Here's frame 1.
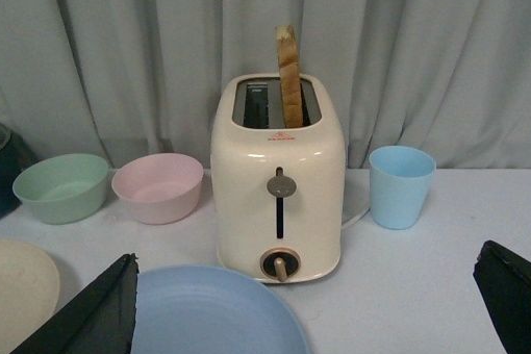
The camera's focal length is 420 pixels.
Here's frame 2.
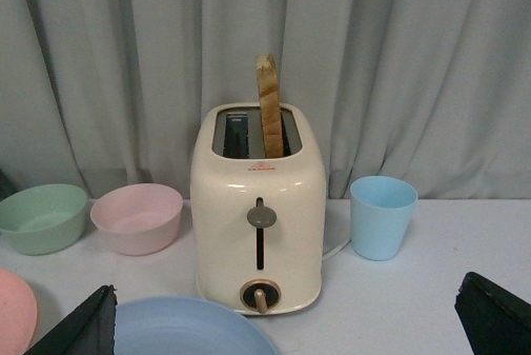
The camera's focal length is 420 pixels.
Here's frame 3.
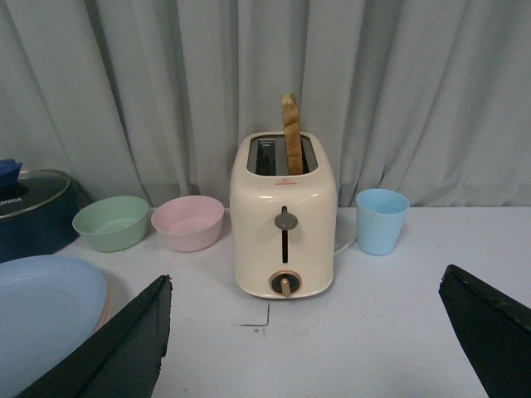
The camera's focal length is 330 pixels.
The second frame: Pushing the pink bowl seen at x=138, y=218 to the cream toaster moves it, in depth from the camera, closer
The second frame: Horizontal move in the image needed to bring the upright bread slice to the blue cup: right.
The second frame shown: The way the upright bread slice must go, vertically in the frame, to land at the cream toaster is down.
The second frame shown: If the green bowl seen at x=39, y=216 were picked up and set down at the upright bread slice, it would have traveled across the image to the right.
